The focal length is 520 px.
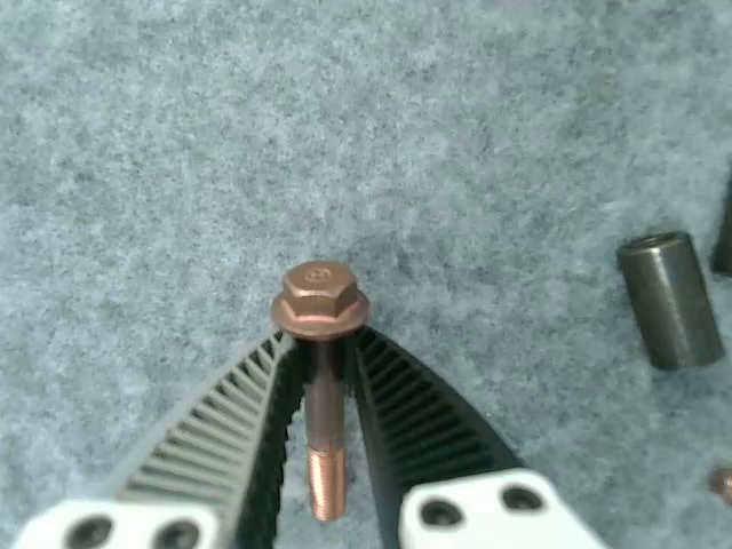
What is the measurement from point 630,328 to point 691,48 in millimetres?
82

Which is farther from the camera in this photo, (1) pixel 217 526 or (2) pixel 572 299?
(2) pixel 572 299

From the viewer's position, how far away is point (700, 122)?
0.488ft

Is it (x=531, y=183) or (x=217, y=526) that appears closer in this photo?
(x=217, y=526)

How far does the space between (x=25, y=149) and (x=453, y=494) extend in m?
0.146

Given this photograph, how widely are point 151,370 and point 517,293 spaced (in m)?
0.109

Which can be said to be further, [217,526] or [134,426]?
[134,426]

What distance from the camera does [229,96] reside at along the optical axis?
14.5 cm

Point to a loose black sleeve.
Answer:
(670, 300)

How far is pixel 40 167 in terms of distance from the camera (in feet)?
0.483

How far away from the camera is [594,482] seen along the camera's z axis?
0.156 metres

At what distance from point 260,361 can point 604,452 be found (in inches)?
4.33

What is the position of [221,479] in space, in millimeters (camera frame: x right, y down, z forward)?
(-21, 32, 82)

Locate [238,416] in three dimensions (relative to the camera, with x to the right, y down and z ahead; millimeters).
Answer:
(-22, 26, 95)

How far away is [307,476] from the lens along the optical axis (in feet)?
0.464

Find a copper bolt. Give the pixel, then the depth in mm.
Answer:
(323, 303), 112 mm

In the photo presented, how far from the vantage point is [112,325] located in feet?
0.494

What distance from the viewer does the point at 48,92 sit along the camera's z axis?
145 mm

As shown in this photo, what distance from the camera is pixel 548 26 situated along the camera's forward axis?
0.480 ft
